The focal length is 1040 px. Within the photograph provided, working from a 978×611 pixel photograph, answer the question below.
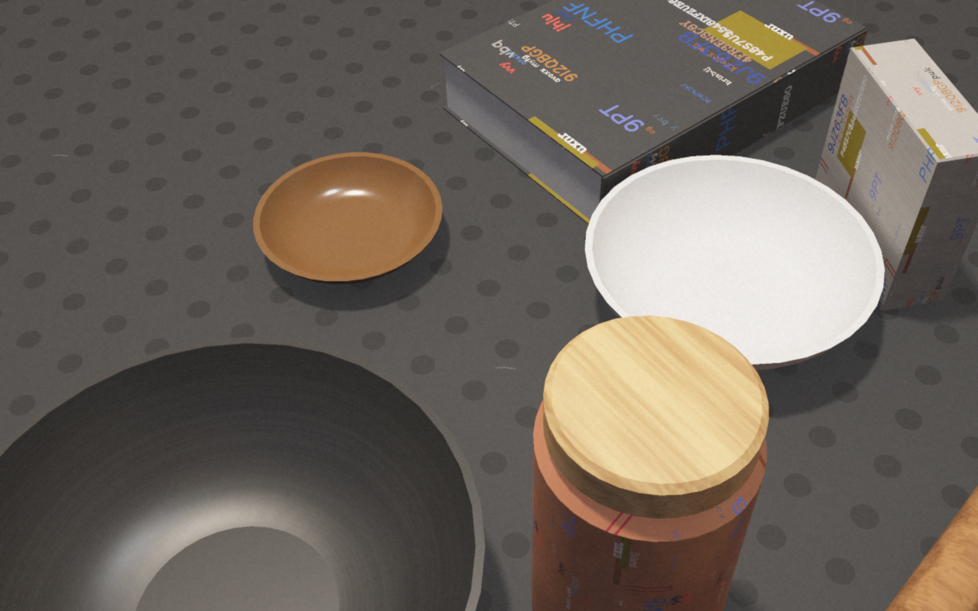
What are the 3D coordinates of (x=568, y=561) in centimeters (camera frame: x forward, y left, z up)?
(29.1, -2.2, -7.2)

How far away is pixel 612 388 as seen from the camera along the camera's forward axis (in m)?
0.272

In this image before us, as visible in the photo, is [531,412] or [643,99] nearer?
[531,412]

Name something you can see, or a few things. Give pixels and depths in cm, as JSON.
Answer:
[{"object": "jar", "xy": [645, 468], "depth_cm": 25.5}, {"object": "bowl", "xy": [348, 218], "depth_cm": 50.0}]

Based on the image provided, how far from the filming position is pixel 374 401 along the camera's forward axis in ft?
1.248

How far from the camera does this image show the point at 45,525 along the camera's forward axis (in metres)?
0.367

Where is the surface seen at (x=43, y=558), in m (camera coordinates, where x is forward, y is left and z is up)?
(0.363, 0.156, -0.088)

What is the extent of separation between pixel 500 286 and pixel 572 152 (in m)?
0.071

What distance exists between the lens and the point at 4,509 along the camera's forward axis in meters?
0.357

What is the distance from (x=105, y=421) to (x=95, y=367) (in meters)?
0.073

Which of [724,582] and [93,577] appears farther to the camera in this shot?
[93,577]

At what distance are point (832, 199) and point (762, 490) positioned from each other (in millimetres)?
142

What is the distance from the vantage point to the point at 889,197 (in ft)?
1.419

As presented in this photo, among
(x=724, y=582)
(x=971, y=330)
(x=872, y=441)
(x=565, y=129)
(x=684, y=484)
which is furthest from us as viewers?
(x=565, y=129)

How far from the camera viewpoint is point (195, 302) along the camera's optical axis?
1.547 feet

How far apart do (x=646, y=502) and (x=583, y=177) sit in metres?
0.255

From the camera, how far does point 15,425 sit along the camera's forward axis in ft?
1.403

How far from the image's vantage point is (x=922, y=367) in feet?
1.428
